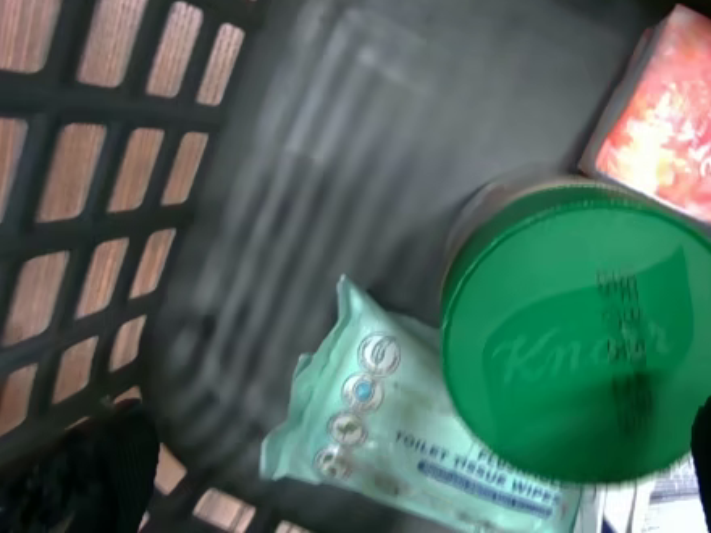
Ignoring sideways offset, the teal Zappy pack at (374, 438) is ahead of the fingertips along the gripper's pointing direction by 2.3 inches.
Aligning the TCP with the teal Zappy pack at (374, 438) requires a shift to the left.
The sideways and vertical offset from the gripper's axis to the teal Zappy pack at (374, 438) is 0.7 inches left and 2.6 inches down.
